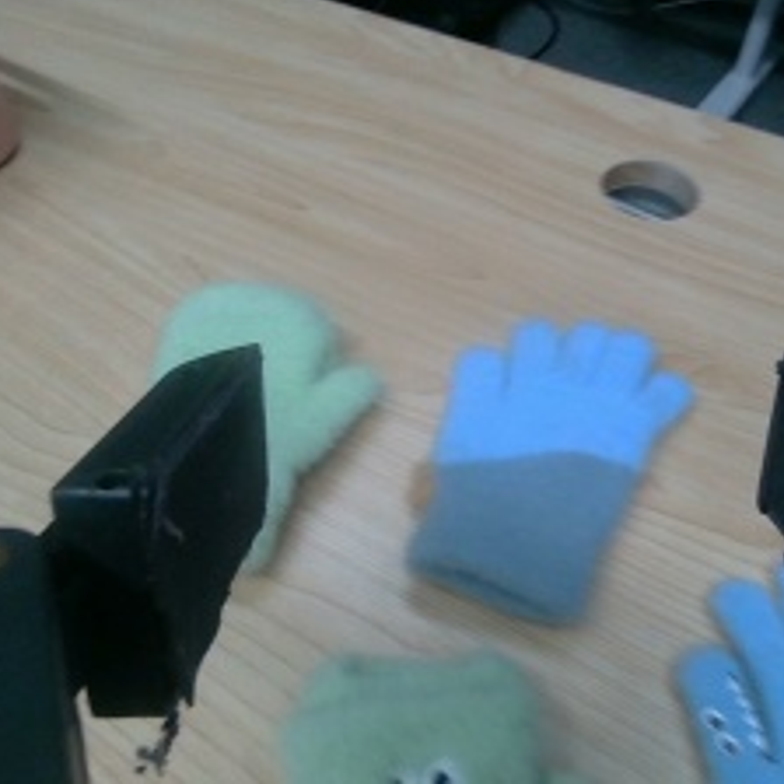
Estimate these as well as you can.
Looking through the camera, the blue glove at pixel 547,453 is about 265 mm away.
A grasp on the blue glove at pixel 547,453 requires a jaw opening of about 73 mm.
